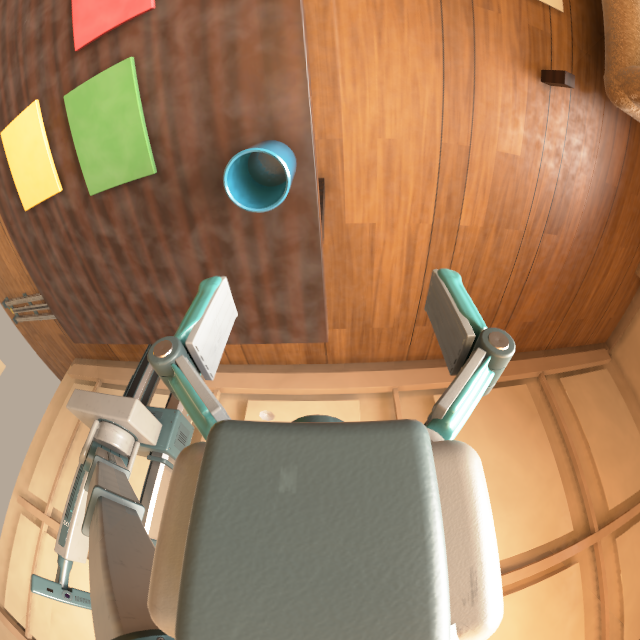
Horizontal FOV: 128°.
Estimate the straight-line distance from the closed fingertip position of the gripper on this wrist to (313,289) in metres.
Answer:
0.323

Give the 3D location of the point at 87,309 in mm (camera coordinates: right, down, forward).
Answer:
(-526, -24, 497)

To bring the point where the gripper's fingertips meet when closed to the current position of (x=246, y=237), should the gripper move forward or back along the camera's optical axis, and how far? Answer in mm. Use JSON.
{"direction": "forward", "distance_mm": 258}

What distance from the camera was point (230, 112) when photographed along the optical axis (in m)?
0.272

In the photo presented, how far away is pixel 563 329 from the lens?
5.137 ft

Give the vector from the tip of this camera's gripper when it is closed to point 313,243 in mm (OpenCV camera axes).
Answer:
(-14, -96, 264)

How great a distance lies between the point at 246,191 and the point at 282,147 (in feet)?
0.215

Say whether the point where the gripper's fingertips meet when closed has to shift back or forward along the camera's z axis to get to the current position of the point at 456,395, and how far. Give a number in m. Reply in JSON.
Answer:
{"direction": "back", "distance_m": 0.060}

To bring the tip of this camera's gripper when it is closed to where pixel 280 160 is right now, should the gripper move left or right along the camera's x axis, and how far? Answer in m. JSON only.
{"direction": "left", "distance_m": 0.042}

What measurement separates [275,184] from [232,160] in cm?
9.9

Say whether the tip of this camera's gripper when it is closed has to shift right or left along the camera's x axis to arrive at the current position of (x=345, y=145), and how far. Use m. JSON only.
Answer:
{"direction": "right", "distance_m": 0.093}

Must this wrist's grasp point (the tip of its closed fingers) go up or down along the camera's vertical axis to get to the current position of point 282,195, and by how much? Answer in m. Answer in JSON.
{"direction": "up", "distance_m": 0.112}

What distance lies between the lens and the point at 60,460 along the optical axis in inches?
48.46

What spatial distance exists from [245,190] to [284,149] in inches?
2.56

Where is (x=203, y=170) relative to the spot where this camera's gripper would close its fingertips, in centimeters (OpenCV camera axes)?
(-15.9, -18.5, 18.7)

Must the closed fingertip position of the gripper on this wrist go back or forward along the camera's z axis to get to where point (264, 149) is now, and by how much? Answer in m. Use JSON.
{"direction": "forward", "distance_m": 0.101}

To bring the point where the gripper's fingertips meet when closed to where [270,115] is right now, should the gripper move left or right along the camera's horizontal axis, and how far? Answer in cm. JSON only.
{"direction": "left", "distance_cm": 6.4}

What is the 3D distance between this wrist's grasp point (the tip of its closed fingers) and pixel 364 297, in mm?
1335

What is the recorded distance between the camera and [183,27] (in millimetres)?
183

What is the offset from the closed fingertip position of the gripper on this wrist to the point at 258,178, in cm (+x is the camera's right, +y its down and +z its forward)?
(-8.3, -16.7, 19.3)
